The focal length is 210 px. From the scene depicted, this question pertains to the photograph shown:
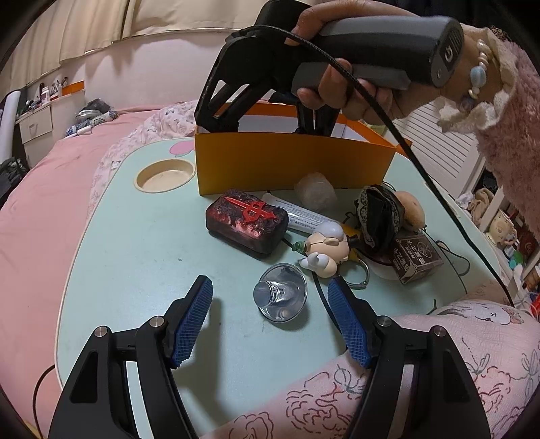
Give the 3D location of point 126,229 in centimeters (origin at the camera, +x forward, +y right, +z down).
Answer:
(15.4, -12.8, 0.2)

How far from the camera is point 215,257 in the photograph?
15.0cm

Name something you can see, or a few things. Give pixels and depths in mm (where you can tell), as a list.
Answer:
- mint lap table (128, 243): 144 mm
- cluttered white dresser (35, 123)

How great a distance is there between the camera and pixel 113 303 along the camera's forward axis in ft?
0.346

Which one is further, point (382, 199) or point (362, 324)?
point (382, 199)

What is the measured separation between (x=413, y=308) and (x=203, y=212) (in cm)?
20.6

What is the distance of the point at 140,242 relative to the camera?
147mm

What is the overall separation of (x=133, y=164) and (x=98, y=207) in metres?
0.095

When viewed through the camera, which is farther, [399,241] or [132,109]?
[132,109]

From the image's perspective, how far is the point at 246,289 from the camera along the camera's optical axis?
135 mm

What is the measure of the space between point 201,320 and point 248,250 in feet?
0.242

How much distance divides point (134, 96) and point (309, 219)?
1.517m

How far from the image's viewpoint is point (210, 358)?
0.098 metres

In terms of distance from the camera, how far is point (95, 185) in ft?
1.417

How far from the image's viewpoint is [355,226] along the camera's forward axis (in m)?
0.199

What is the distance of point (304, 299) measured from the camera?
12.0 centimetres

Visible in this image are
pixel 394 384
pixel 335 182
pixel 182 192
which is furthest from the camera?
pixel 335 182

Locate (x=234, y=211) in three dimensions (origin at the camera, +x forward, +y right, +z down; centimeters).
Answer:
(15.2, -2.6, -1.2)
